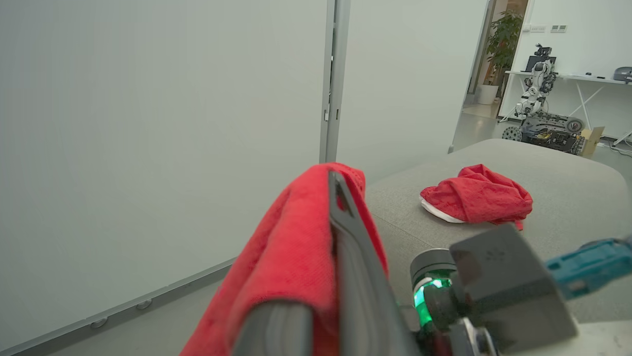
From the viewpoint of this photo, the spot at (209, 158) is 58.7 centimeters away.
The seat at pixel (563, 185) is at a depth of 65.1 centimeters.
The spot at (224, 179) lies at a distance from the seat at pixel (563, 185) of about 89.0 centimeters.
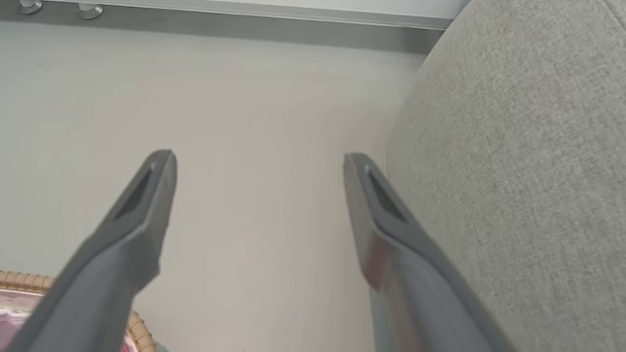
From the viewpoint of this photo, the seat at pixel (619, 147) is 17.2 centimeters away.
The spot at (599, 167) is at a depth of 17.5 centimeters.
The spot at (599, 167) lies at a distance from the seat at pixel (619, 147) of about 1.0 centimeters.
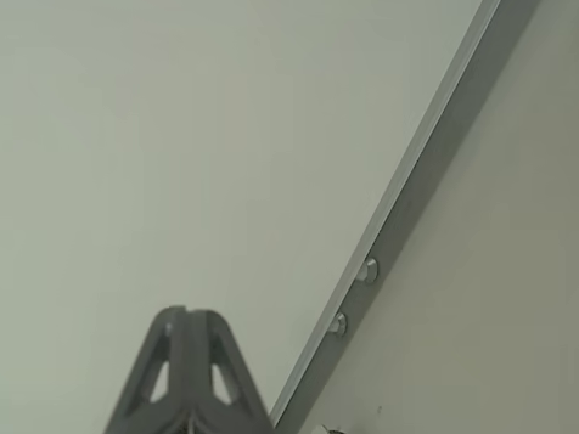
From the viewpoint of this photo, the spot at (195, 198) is 66.9 centimeters away.
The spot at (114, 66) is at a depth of 57.6 centimeters.
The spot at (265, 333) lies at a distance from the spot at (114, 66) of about 39.6 centimeters.
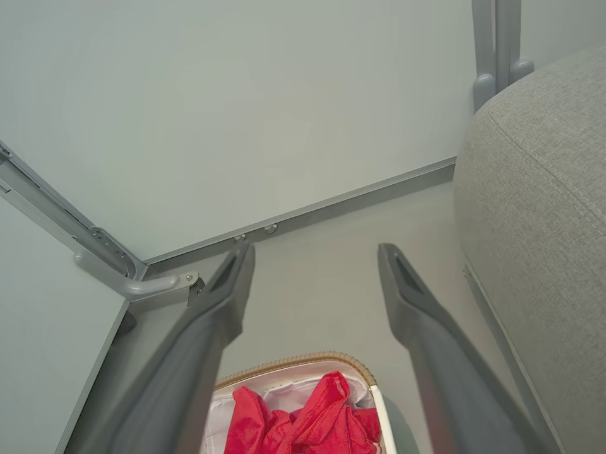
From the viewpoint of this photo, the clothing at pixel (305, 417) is 35.3 centimeters away.
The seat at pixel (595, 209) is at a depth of 19.6 centimeters.
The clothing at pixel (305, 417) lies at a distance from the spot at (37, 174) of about 73.8 centimeters.
